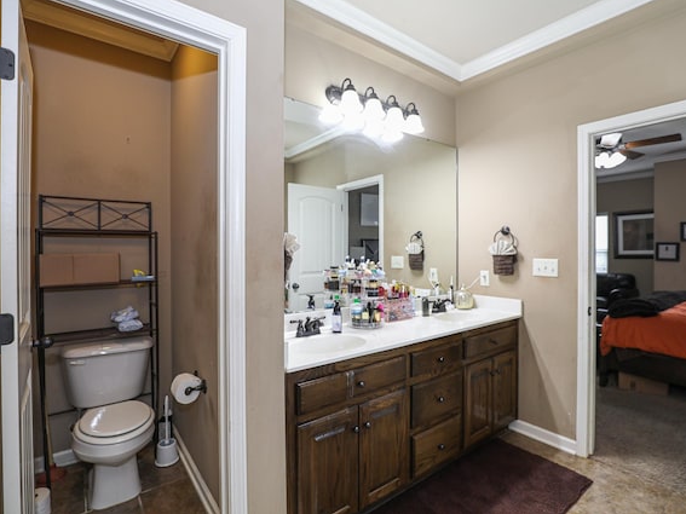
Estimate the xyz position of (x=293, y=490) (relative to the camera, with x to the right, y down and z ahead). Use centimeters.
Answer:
(-19, 93, 149)

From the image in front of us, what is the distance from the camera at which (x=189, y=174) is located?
214 centimetres

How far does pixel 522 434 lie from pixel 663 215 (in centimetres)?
460

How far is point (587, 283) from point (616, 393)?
1.65 meters

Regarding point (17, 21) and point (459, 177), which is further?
point (459, 177)

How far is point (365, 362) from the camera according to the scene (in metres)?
1.70

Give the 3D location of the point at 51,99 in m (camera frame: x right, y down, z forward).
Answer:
(-1.67, -0.91, 2.21)

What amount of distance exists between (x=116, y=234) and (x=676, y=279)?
6677 mm

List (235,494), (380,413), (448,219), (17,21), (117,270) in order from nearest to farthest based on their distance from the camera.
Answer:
(17,21) < (235,494) < (380,413) < (117,270) < (448,219)

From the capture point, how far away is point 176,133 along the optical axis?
7.99 feet

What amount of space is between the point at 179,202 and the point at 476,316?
6.81 feet

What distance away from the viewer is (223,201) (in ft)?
4.29

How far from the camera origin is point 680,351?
291cm

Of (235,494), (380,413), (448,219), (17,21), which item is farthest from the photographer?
(448,219)

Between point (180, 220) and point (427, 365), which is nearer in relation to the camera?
point (427, 365)

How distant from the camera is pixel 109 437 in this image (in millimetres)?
1832

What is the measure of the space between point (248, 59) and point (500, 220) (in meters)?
2.04

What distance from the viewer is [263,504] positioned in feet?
4.53

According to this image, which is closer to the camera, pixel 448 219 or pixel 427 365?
pixel 427 365

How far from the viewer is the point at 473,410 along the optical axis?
7.31ft

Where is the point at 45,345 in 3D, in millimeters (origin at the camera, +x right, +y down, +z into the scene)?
(-1267, 376, 1638)

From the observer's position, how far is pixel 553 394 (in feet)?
7.95

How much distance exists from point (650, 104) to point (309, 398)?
2333mm
